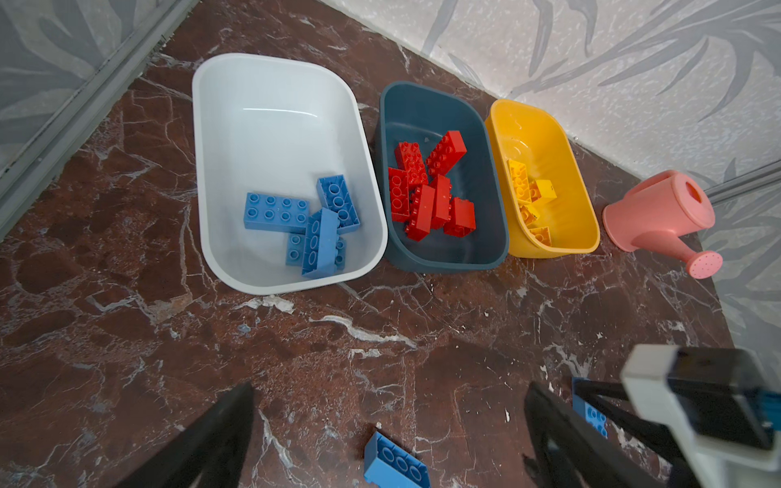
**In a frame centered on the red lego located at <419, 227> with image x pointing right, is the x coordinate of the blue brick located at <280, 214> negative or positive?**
negative

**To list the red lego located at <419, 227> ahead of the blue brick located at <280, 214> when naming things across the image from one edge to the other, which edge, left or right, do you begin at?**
right

